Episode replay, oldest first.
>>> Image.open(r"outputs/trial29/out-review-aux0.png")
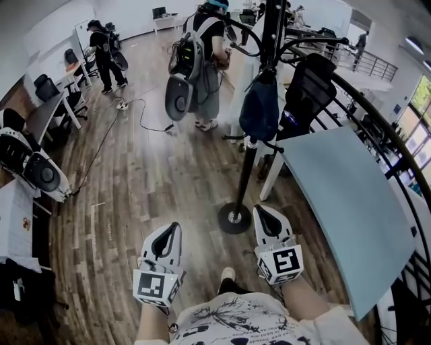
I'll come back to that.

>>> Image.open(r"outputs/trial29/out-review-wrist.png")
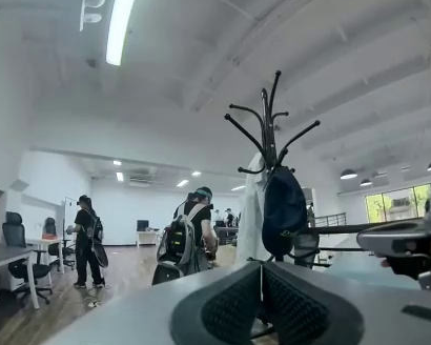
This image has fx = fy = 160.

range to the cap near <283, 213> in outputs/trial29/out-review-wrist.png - 0.42 m
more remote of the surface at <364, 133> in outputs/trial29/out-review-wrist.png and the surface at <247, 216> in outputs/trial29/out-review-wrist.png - the surface at <364, 133> in outputs/trial29/out-review-wrist.png
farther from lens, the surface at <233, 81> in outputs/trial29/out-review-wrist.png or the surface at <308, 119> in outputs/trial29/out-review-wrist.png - the surface at <308, 119> in outputs/trial29/out-review-wrist.png
